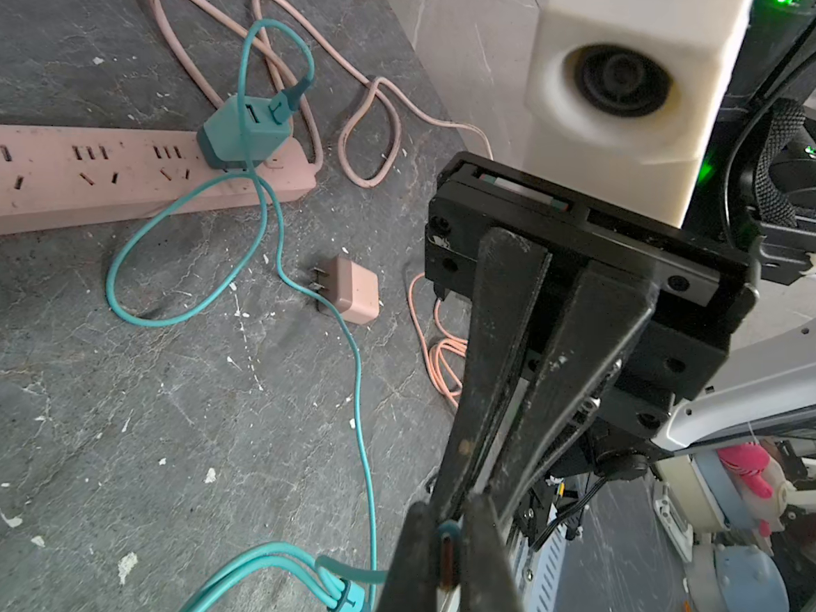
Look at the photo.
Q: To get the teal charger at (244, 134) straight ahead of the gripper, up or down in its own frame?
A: It's up in the gripper's frame.
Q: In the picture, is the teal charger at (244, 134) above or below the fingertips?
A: The teal charger at (244, 134) appears above the fingertips in the picture.
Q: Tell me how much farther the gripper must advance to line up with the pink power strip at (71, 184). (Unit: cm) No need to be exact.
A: 17 cm or so.
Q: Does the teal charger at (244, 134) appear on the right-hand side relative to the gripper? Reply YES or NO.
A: NO.
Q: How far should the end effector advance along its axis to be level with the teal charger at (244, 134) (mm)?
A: 228 mm ahead.
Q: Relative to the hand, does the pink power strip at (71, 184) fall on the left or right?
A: Easy: left.
